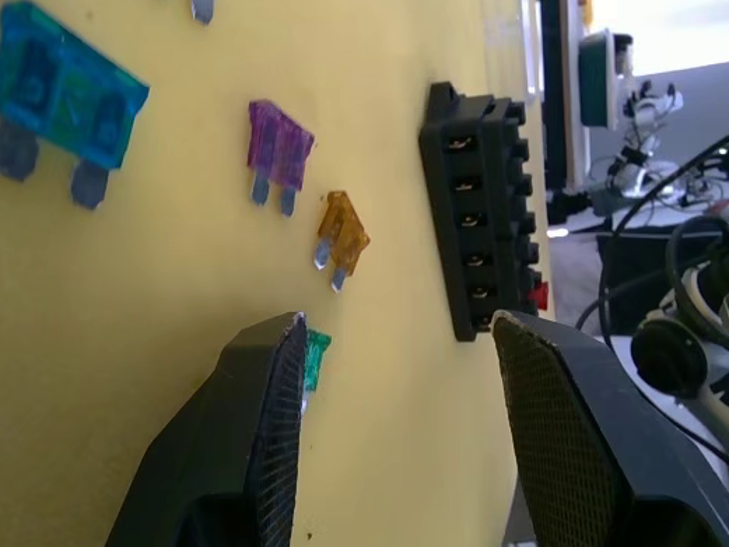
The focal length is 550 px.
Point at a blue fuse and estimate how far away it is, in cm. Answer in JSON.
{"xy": [58, 91], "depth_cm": 6.9}
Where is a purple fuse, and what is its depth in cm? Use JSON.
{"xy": [281, 144], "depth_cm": 11.6}
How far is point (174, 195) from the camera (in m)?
0.092
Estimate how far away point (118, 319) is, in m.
0.081
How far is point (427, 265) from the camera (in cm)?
21.3
